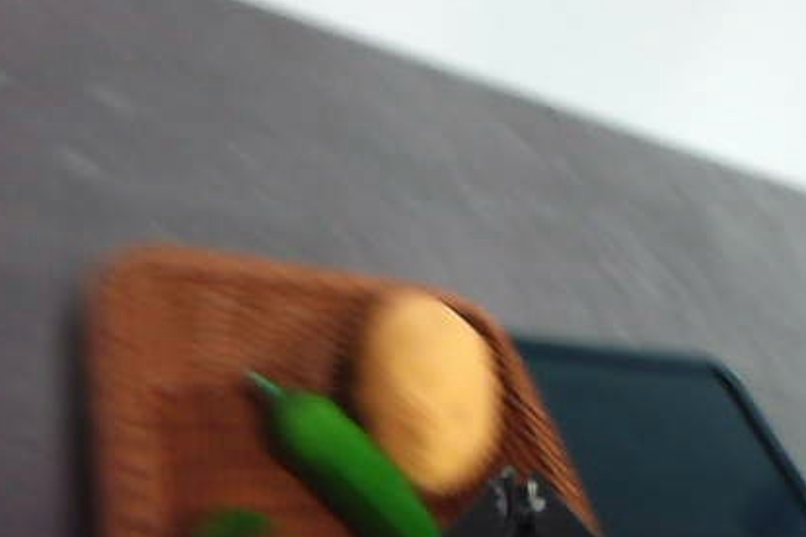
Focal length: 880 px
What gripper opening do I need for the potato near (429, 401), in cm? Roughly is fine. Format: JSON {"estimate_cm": 8}
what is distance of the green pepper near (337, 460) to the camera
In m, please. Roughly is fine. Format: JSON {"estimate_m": 0.36}
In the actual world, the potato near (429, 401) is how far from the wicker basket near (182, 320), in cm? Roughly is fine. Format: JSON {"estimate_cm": 11}
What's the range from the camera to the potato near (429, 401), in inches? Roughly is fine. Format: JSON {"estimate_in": 15}
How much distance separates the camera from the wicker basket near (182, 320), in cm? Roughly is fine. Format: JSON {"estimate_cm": 37}
